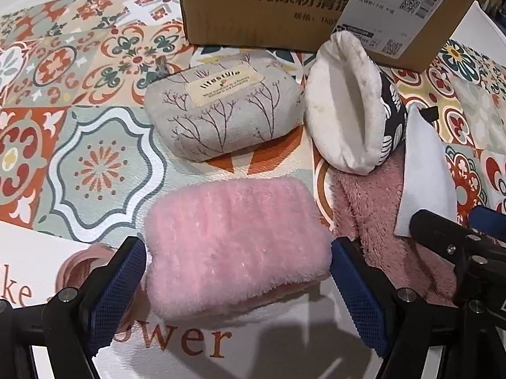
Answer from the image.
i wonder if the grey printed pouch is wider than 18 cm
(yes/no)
No

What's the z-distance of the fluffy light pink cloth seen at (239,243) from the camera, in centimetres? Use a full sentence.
As far as I can tell, the fluffy light pink cloth seen at (239,243) is 10.3 cm from the camera.

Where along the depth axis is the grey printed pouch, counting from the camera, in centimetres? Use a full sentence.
The camera is separated from the grey printed pouch by 15.2 cm.

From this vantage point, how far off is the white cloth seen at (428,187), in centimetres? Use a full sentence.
The image puts the white cloth seen at (428,187) at a depth of 13.3 cm.

